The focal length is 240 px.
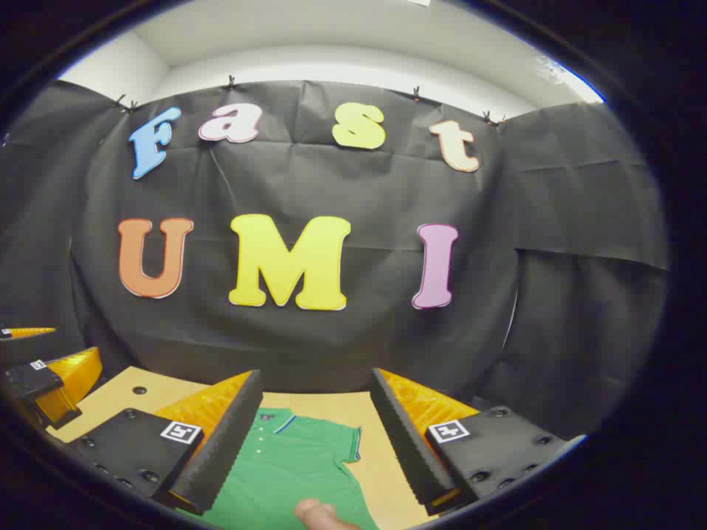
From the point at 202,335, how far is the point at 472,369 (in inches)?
41.61

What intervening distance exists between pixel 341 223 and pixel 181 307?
591 millimetres

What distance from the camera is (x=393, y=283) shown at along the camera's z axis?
73.6 cm

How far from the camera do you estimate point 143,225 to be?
21.28 inches

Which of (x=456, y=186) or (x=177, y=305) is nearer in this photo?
(x=177, y=305)

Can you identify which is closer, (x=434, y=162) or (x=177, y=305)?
(x=177, y=305)

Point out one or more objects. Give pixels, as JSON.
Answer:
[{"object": "table", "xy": [387, 471]}, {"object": "shirt", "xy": [291, 467]}]

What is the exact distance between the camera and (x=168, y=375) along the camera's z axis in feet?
1.853

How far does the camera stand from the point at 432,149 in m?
0.811

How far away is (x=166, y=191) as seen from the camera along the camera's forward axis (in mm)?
568

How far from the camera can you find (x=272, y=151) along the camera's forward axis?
66.6 cm

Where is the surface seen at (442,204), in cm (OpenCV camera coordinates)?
(32.7, -24.4, 78.4)

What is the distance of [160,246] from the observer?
567mm

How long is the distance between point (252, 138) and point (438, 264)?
795mm

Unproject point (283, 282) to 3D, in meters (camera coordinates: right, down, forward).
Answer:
(-0.204, 0.057, 0.668)

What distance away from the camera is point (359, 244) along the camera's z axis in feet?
2.342

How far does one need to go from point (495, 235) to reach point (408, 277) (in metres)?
0.431
